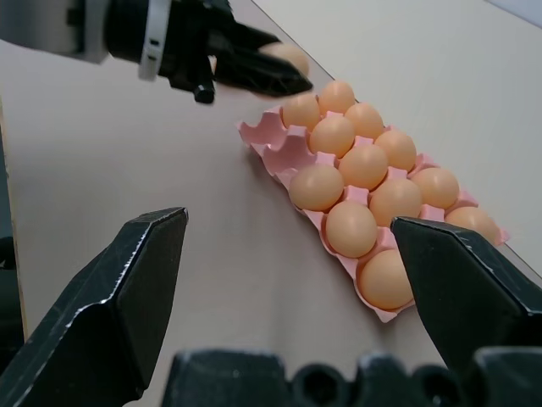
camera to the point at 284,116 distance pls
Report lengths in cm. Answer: 34.5
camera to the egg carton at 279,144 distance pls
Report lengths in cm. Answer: 33.1
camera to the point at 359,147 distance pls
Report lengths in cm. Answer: 29.6
